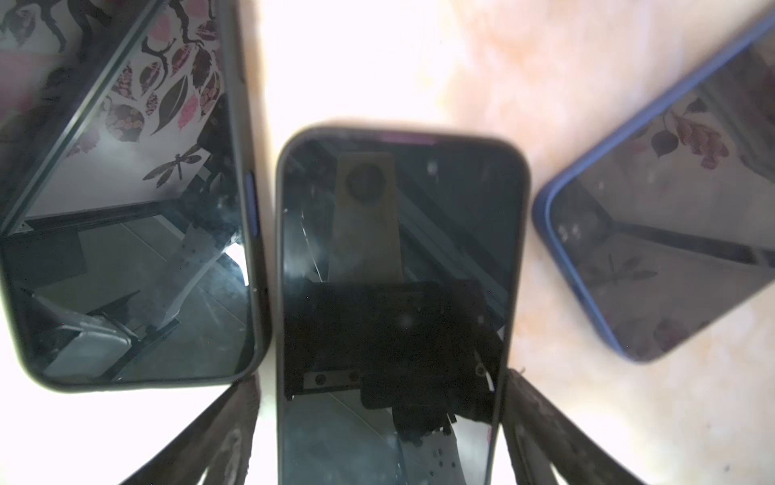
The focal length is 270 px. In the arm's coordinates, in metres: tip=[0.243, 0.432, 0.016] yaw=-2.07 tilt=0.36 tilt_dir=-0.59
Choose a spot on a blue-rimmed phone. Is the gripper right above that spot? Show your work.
Blue-rimmed phone: at (654, 235)
Going straight down, the gripper lands at: (373, 385)
Gap right in the image ≈ 0.092 m
Gap up in the image ≈ 0.049 m
Image right, in the arm's axes = (cos(yaw), sin(yaw)) = (cos(-2.07), sin(-2.07)) = (-0.479, -0.878)
Image up, in the arm's axes = (-sin(yaw), cos(yaw)) = (0.878, -0.479)
Move = gap right × image right + gap up × image up = 0.092 × (-0.479, -0.878) + 0.049 × (0.878, -0.479) = (-0.001, -0.104) m
New position = tip + move = (0.243, 0.432) + (-0.001, -0.104) = (0.242, 0.328) m
Distance to move = √((-0.001)² + (-0.104)²) = 0.104 m
Lined up (within 0.02 m)? 0.104 ≥ 0.02, so no
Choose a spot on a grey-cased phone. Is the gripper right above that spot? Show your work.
Grey-cased phone: at (126, 211)
Going straight down, the gripper lands at: (373, 385)
Gap right in the image ≈ -0.070 m
Gap up in the image ≈ 0.057 m
Image right, in the arm's axes = (cos(yaw), sin(yaw)) = (cos(-2.07), sin(-2.07)) = (-0.479, -0.878)
Image up, in the arm's axes = (-sin(yaw), cos(yaw)) = (0.878, -0.479)
Move = gap right × image right + gap up × image up = -0.070 × (-0.479, -0.878) + 0.057 × (0.878, -0.479) = (0.084, 0.034) m
New position = tip + move = (0.243, 0.432) + (0.084, 0.034) = (0.327, 0.466) m
Distance to move = √(0.084² + 0.034²) = 0.091 m
Lined up (within 0.02 m)? 0.091 ≥ 0.02, so no
